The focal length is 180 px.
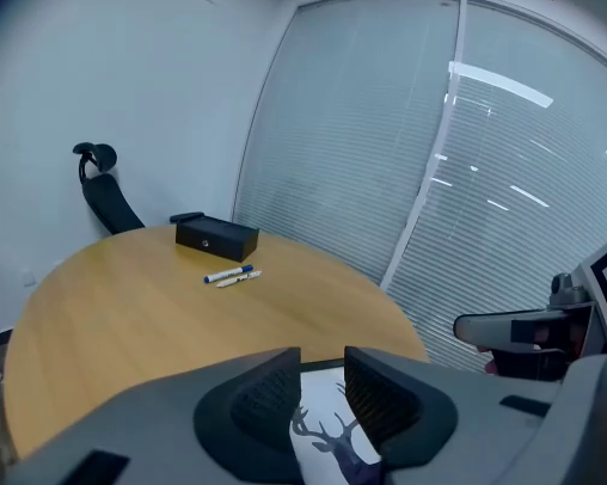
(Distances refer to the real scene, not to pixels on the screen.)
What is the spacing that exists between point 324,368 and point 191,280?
1.248 feet

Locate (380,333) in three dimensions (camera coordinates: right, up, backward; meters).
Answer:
(0.191, -0.229, -0.392)

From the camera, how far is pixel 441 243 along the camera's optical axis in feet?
2.12

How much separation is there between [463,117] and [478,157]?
19.3 cm

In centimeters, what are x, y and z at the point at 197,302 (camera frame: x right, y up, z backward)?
(-23.3, -12.6, -35.8)

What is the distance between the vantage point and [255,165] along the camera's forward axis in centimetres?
123.0

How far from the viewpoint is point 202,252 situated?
581mm

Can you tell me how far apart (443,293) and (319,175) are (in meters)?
0.86

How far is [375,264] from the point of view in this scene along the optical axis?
2.717ft

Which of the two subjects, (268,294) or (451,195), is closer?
(268,294)

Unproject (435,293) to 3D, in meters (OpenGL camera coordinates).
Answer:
(0.591, -0.222, -0.664)

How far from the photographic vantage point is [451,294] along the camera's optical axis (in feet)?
2.05

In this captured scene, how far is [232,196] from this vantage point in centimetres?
138.2

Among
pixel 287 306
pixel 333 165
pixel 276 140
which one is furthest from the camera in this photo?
pixel 276 140

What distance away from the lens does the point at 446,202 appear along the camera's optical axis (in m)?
0.62

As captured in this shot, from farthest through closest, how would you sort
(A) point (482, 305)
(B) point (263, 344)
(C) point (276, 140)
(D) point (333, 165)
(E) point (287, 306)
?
1. (C) point (276, 140)
2. (D) point (333, 165)
3. (A) point (482, 305)
4. (E) point (287, 306)
5. (B) point (263, 344)

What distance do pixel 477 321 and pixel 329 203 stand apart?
34.62 inches

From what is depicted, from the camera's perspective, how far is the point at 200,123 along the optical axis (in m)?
1.14

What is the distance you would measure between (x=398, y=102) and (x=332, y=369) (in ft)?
3.52

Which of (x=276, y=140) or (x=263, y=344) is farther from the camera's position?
(x=276, y=140)

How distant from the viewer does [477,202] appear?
547 millimetres

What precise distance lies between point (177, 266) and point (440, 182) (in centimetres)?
100.0

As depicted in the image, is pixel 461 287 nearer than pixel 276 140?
Yes
